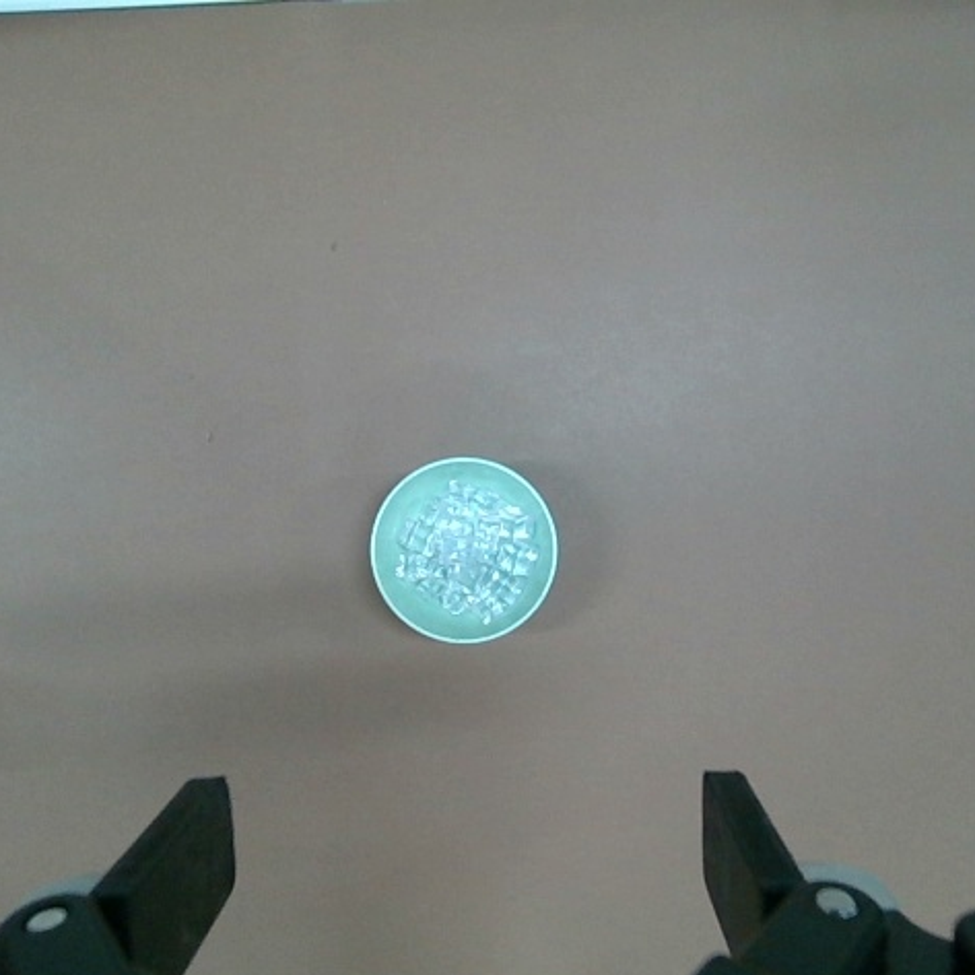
1. If the hand keeps moving straight where it points, how far until the fingertips are level with the ice at column 466, row 545?
That'd be 0.439 m.
2. what sideways move puts the gripper in line with the ice at column 466, row 545?
Roughly 0.025 m to the left.
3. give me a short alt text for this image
A small round container of clear, shiny pieces seen from above, with two dark gripper fingers at the bottom edge.
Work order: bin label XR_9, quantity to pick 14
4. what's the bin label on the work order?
XR_9
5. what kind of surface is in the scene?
A plain, smooth brownish-grey surface with a slight sheen.
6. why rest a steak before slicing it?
Resting helps the meat hold on to its juices so less runs out when it's cut.
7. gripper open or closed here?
Open
